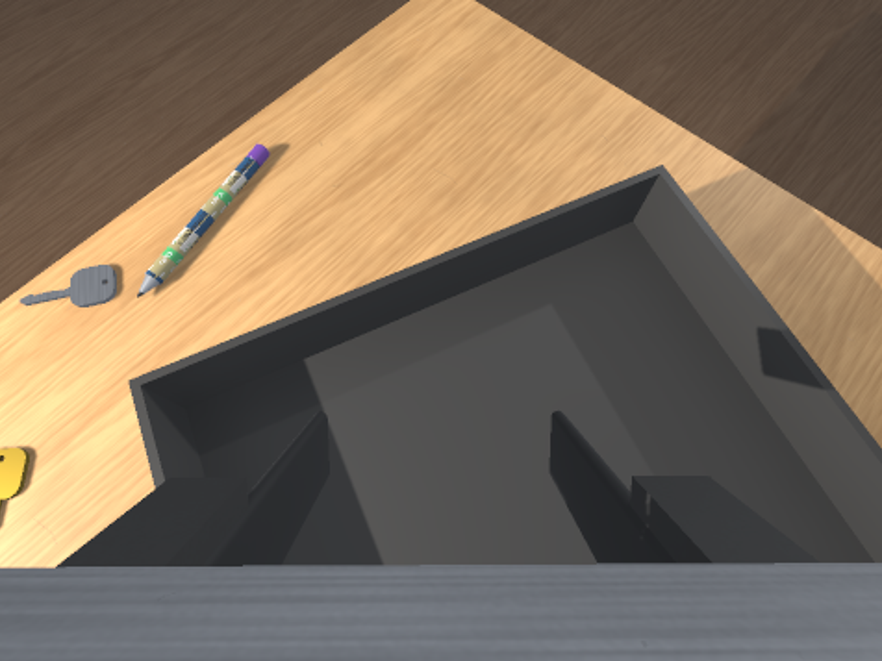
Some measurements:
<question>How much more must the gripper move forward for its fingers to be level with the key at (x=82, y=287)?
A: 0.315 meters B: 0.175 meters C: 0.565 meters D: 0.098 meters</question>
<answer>B</answer>
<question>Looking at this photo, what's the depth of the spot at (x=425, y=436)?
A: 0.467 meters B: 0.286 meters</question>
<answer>B</answer>
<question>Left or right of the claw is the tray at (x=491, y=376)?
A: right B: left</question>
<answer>A</answer>
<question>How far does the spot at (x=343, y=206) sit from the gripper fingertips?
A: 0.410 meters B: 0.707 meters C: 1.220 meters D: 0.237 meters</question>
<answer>D</answer>
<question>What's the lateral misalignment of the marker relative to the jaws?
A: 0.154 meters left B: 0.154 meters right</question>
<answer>A</answer>
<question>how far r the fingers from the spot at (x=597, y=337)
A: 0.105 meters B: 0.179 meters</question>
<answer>B</answer>
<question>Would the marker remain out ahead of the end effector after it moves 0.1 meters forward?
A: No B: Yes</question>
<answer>B</answer>
